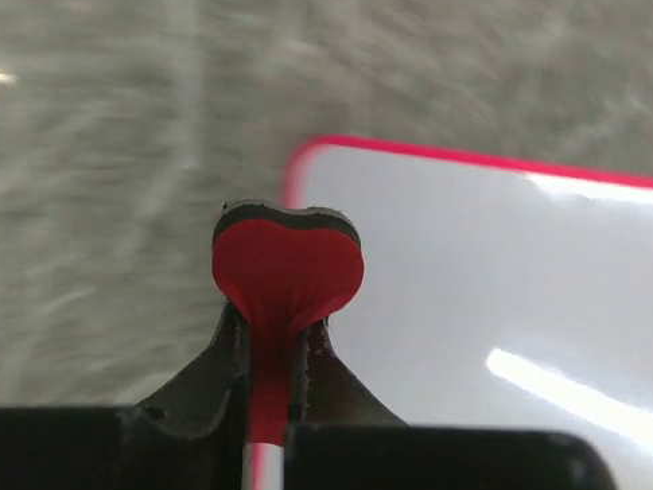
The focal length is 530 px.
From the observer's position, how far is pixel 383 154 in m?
0.29

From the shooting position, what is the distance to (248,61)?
0.955 feet

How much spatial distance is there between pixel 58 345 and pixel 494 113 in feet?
1.07

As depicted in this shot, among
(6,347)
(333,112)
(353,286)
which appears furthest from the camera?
(333,112)

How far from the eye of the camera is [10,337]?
0.26 m

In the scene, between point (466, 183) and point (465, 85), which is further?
point (465, 85)

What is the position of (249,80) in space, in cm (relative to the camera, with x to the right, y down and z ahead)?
(-4.3, -9.2, 29.4)

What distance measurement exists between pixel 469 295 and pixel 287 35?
17.7 centimetres

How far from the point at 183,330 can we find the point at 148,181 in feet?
0.30

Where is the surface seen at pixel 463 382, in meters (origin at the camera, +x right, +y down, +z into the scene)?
(0.075, 0.076, 0.290)

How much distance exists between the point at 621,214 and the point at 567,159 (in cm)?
17.2

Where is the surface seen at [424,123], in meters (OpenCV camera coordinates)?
(0.066, -0.082, 0.359)

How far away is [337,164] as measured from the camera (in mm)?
298

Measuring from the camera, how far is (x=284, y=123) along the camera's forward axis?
0.31m

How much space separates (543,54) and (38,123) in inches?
13.53

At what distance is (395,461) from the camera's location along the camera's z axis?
3.1 cm

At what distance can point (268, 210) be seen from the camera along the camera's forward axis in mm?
126

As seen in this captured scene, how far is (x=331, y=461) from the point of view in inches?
1.21

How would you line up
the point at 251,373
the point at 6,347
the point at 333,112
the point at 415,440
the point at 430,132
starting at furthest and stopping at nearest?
the point at 430,132 > the point at 333,112 > the point at 6,347 > the point at 251,373 > the point at 415,440

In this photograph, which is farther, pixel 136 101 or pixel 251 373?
pixel 136 101

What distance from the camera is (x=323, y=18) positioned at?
0.31m

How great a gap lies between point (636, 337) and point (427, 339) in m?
0.10

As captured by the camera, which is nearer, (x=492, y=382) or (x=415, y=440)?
(x=415, y=440)
